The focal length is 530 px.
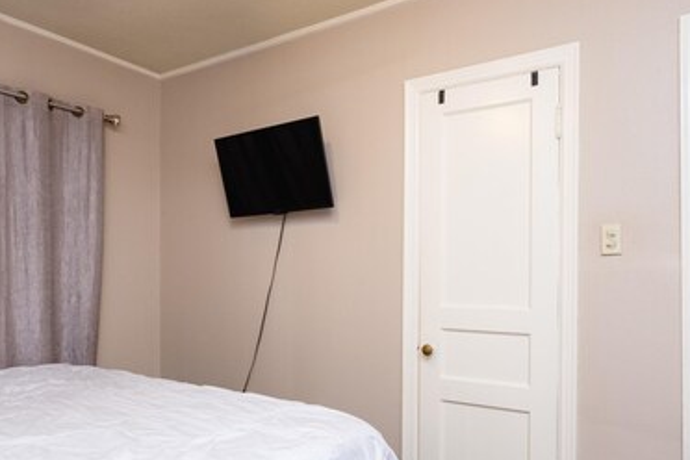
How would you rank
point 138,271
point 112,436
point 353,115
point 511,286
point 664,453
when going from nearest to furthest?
point 112,436 → point 664,453 → point 511,286 → point 353,115 → point 138,271

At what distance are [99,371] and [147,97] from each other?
76.4 inches

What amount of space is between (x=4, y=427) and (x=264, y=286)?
160 cm

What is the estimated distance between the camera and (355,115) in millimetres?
2828

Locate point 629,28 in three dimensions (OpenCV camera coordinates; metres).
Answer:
(1.12, -0.78, 2.09)

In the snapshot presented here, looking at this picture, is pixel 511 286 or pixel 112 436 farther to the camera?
pixel 511 286

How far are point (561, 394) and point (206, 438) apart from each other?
55.2 inches

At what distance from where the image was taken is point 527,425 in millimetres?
2191

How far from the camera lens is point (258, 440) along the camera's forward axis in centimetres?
153

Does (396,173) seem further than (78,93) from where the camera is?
No

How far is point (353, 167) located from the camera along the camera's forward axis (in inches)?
111

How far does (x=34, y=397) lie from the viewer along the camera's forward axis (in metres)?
2.11

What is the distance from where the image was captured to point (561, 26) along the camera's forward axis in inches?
88.4

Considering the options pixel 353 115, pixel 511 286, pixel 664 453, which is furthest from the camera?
pixel 353 115

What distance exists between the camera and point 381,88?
9.00 feet

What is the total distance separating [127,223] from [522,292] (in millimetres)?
2552

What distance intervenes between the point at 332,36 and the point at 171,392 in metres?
1.98

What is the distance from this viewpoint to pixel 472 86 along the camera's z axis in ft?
8.01

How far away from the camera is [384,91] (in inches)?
107

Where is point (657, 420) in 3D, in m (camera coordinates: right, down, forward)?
(1.18, 0.71, 1.90)

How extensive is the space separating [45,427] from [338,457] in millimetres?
942

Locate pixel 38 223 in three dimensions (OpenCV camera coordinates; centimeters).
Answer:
(-165, -3, 297)

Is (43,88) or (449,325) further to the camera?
(43,88)
